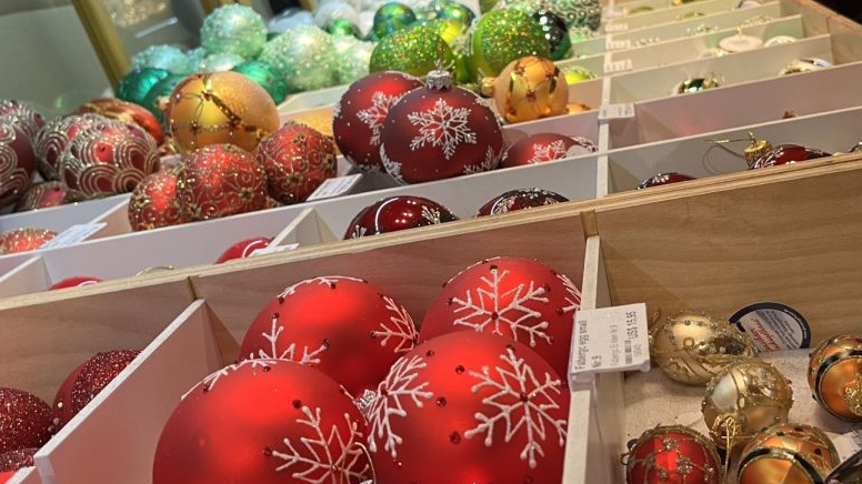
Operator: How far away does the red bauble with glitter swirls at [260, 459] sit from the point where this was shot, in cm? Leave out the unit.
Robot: 57.8
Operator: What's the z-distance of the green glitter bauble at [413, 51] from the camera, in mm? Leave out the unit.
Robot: 1313
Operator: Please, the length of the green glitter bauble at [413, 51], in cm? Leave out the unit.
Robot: 8.3
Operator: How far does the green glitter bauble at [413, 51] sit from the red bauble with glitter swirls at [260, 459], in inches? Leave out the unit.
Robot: 30.9
